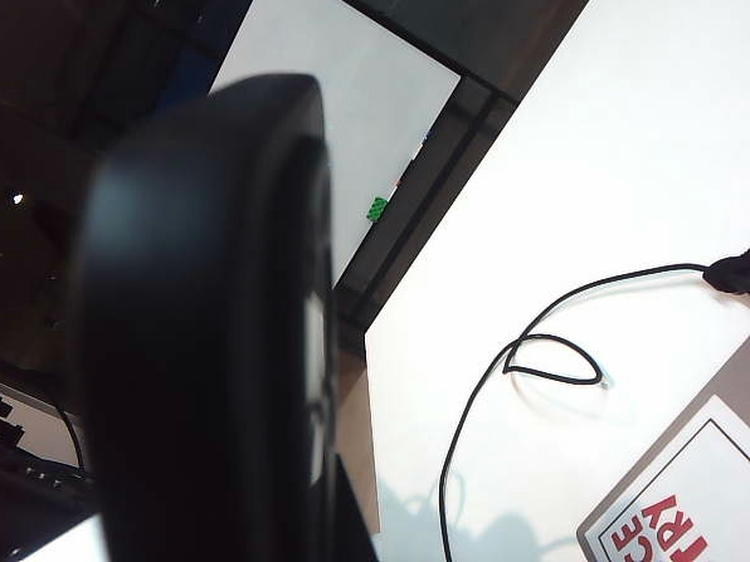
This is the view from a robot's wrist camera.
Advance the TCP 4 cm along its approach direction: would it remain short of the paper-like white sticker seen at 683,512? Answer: Yes.
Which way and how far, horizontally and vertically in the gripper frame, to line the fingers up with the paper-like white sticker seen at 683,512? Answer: Right 14.2 cm, down 13.0 cm.
